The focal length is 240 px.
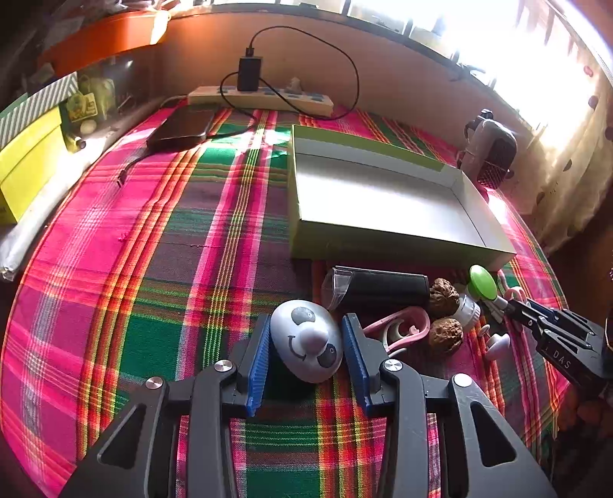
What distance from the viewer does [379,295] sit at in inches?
5.05

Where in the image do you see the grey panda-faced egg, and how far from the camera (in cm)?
(306,344), 10.5 cm

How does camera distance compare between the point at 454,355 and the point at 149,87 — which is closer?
the point at 454,355

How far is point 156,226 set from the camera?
0.504 feet

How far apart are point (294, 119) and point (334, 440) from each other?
15.27 inches

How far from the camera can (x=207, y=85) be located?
37.5 cm

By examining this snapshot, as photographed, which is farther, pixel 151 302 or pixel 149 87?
pixel 149 87

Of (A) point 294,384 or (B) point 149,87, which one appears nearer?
(A) point 294,384

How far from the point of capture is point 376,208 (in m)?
0.213

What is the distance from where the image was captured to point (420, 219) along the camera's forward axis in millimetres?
221

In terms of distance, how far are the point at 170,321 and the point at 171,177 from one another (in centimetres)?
14.4

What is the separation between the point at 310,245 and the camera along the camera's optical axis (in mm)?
150

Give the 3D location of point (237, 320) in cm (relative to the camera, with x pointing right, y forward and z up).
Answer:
(-3.9, 12.7, -3.4)

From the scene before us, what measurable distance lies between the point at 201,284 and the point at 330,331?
0.271 feet

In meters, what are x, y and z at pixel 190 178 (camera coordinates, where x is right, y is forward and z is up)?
(-0.108, 0.192, 0.076)

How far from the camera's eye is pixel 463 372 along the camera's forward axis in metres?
0.130

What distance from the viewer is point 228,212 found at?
0.574 ft

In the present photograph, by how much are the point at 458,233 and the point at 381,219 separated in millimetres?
108
